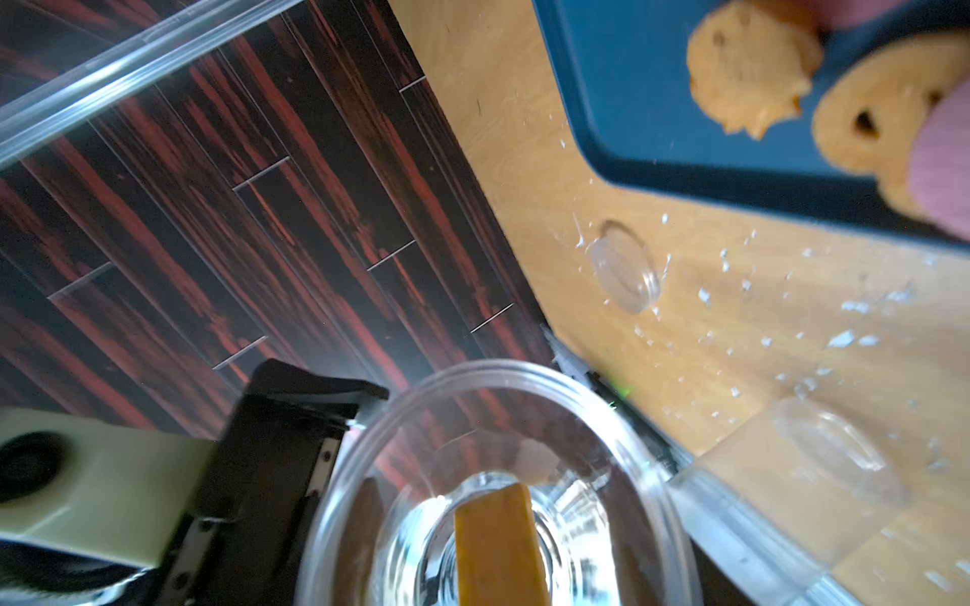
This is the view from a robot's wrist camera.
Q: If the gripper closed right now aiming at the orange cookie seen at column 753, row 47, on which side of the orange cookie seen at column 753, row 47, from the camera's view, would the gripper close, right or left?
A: Left
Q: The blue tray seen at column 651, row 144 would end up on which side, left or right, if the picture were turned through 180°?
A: Left
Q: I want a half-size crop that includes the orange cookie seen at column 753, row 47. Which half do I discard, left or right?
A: Left
